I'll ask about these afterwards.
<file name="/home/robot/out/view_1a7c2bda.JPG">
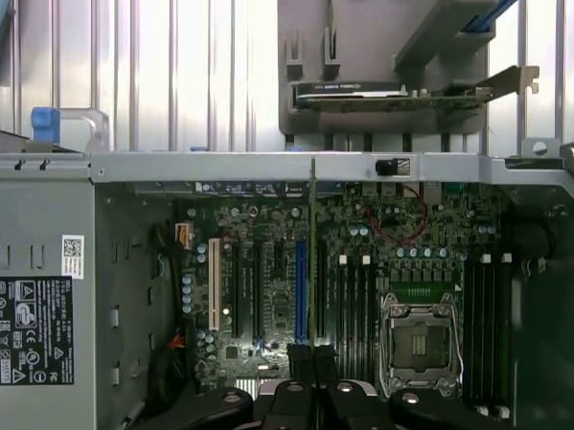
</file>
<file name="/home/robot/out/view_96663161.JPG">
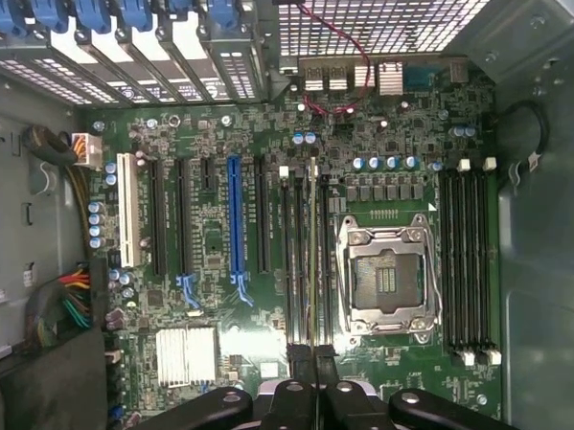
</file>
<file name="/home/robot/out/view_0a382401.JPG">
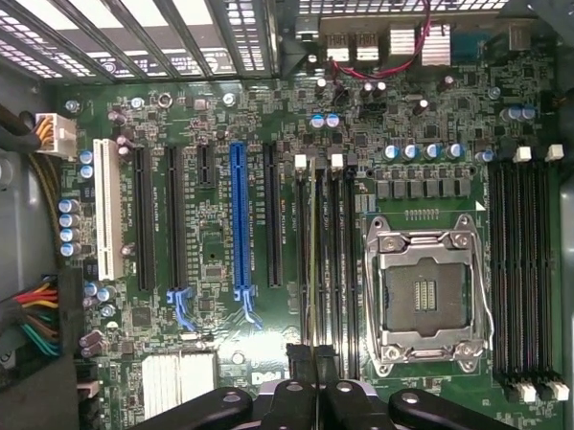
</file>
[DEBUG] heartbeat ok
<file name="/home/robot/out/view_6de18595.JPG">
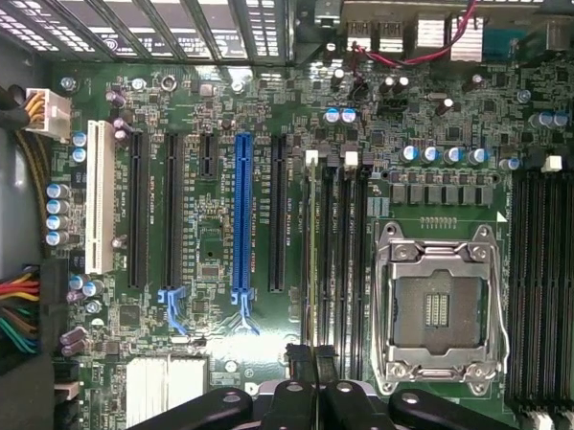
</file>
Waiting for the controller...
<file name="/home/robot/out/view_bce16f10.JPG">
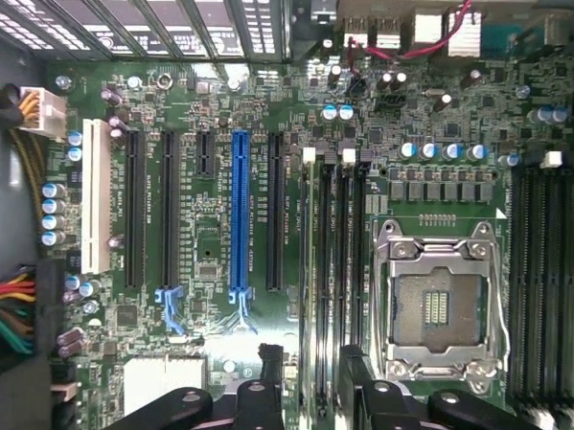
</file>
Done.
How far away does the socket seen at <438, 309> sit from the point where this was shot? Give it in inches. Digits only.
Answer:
8.7
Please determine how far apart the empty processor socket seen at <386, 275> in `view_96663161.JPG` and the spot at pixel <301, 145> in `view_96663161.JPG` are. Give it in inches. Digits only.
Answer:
4.8
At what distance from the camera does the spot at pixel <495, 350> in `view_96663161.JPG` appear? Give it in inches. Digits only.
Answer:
11.2
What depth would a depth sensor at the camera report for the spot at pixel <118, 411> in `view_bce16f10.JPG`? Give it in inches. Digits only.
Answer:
8.8
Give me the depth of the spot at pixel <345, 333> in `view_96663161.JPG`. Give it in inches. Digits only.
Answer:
11.7
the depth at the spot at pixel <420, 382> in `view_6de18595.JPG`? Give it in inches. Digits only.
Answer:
8.8
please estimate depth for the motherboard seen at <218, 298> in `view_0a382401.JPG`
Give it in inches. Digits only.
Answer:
9.6
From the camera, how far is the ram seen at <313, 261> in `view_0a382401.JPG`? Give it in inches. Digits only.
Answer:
9.4
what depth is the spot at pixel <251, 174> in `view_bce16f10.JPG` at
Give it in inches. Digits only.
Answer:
8.8
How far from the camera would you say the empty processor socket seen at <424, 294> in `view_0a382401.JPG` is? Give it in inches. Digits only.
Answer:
9.4
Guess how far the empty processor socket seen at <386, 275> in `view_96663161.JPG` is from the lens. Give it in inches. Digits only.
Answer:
11.6
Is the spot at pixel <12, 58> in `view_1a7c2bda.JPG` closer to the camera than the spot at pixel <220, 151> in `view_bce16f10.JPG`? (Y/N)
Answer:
N
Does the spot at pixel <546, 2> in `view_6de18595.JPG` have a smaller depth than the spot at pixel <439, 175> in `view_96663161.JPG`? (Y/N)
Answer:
Y
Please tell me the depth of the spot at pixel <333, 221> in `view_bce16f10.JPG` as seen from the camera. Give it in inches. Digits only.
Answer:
8.7
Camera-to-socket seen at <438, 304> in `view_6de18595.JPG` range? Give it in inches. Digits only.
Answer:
8.7
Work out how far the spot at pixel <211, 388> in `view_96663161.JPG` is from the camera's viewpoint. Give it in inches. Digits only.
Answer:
11.8
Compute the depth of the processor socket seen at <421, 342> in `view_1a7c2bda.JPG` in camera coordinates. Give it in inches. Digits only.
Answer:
14.2
